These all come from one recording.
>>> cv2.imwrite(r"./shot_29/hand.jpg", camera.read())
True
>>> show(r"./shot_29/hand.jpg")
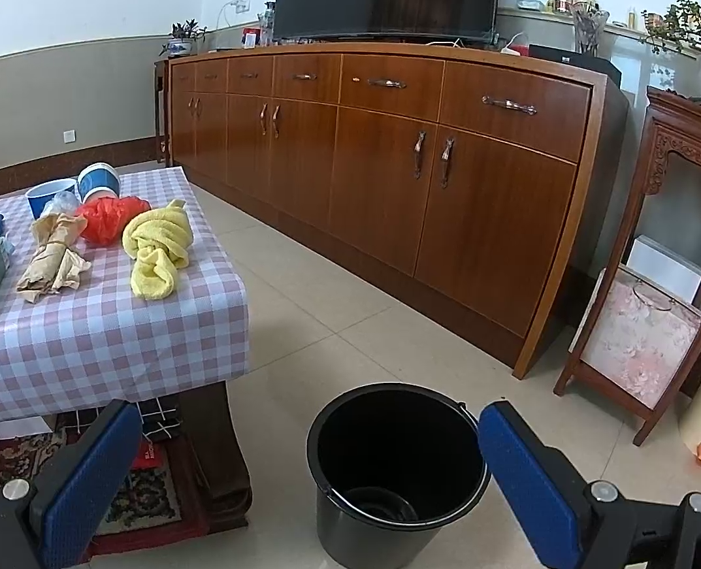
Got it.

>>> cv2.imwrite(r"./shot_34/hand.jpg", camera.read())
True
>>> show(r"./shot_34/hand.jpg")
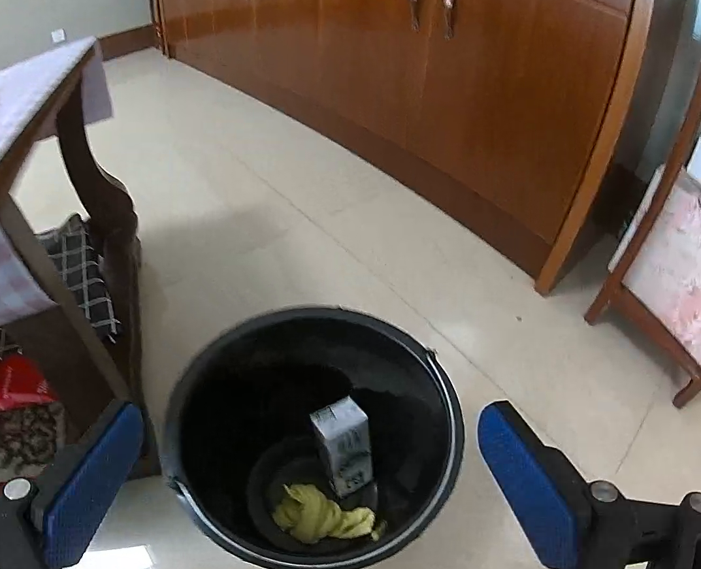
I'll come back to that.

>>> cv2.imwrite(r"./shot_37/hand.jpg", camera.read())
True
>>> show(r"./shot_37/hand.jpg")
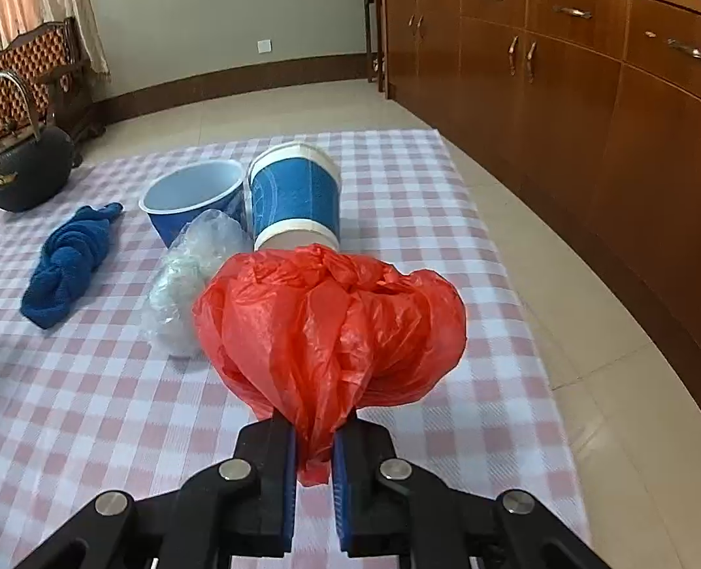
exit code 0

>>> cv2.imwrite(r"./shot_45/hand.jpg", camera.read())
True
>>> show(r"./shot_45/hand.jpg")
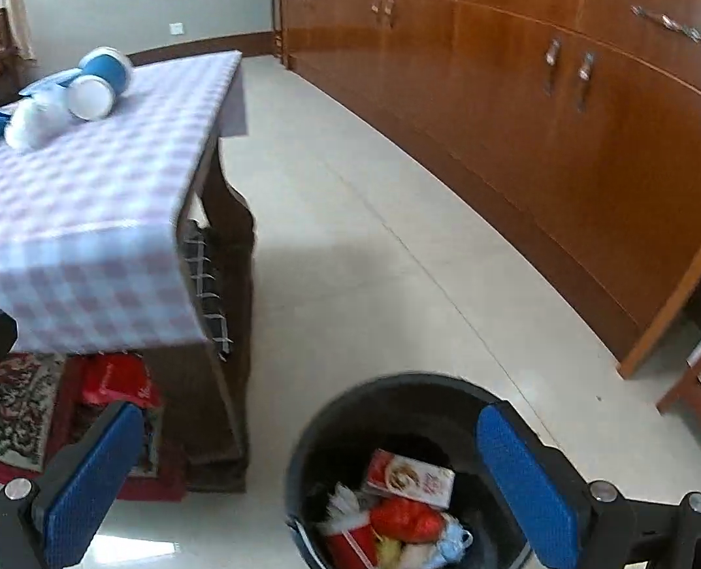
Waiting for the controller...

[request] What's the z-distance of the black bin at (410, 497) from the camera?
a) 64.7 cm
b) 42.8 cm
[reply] b
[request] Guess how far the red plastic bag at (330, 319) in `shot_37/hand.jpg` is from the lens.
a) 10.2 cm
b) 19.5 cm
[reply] a
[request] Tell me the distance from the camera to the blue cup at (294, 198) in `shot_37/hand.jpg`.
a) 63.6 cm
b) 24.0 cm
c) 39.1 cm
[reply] b
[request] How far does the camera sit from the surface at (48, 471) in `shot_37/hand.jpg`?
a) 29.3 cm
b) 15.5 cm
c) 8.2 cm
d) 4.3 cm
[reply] b
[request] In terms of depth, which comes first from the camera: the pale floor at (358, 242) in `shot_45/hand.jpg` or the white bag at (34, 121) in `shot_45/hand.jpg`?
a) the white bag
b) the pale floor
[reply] a
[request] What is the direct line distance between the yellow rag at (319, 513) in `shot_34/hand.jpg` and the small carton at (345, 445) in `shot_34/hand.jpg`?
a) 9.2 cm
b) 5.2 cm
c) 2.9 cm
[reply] a
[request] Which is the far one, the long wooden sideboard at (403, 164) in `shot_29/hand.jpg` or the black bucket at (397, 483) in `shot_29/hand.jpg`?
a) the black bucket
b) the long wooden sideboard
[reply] b
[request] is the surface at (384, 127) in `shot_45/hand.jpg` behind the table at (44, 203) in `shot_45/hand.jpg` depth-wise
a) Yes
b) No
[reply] a
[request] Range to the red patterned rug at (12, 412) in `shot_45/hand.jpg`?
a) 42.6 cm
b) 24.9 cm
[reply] a
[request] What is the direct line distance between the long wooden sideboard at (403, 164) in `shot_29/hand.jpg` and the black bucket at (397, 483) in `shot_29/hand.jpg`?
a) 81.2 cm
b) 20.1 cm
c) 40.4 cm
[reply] a
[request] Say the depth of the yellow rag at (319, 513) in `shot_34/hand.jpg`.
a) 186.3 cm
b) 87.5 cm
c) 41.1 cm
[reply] c
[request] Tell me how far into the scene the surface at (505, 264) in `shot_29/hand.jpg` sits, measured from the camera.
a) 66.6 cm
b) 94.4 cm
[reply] b
